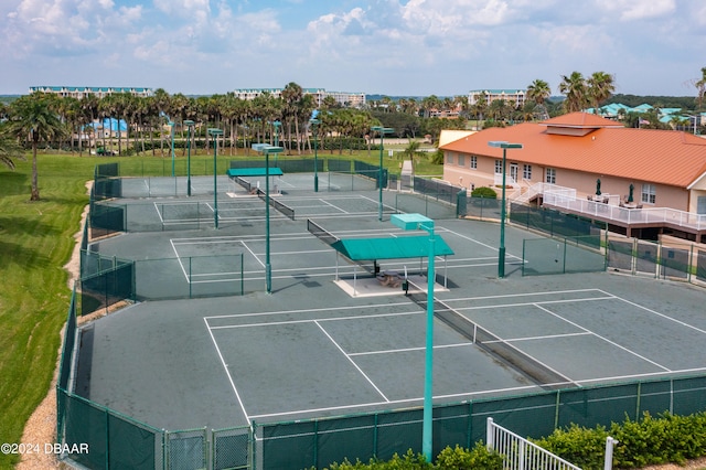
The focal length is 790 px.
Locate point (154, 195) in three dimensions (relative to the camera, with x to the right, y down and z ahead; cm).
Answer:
(-1732, -343, 6950)

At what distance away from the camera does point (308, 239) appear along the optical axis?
162ft

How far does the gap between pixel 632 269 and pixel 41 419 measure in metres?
30.7

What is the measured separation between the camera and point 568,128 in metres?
67.5

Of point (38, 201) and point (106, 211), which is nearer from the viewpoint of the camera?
point (106, 211)

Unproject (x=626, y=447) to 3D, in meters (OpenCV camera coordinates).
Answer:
(6.78, 5.27, 19.72)

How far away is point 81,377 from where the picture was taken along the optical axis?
25172 mm

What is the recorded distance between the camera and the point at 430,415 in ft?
60.9

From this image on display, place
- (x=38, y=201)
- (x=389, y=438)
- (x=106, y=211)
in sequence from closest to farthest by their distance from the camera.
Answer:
(x=389, y=438), (x=106, y=211), (x=38, y=201)

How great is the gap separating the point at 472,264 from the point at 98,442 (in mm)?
27560

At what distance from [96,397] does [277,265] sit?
19105 mm

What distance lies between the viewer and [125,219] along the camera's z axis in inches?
2071

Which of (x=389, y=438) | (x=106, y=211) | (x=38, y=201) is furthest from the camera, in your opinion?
(x=38, y=201)

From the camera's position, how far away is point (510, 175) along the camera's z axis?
69000mm

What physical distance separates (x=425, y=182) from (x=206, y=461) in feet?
180

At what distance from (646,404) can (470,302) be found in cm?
1412

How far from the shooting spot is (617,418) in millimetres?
20812

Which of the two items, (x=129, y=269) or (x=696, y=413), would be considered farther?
(x=129, y=269)

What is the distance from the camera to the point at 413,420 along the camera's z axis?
1888cm

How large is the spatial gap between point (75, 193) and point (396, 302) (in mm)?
44381

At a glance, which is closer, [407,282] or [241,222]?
[407,282]

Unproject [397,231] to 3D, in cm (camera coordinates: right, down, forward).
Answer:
(298, -26, 5294)

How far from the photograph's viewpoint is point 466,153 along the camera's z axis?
75.9 meters
